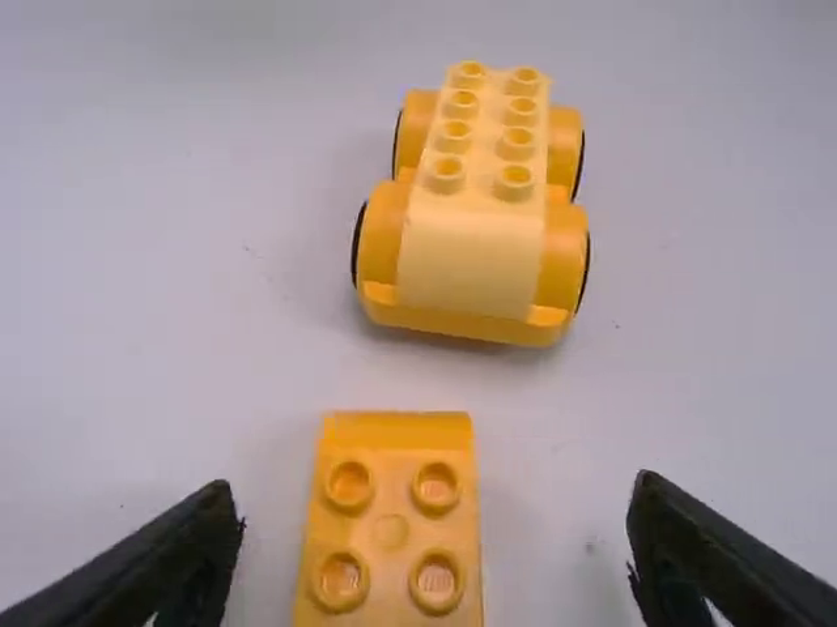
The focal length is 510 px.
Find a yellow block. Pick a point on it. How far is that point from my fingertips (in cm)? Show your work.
Where the fingertips would meet: at (432, 503), depth: about 9.5 cm
Yellow block: at (390, 554), depth: about 9.1 cm
Ahead = object depth - fingertip depth = 9.1 - 9.5 = -0.4 cm
Right of the fingertips: about -0.8 cm
Down from the fingertips: about 0.8 cm
Total distance = sqrt(ahead^2 + right^2 + down^2) = sqrt((-0.4)^2 + (-0.8)^2 + 0.8^2) = 1.2 cm
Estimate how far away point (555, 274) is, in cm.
12.0
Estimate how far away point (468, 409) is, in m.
0.132
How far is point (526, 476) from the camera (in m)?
0.121
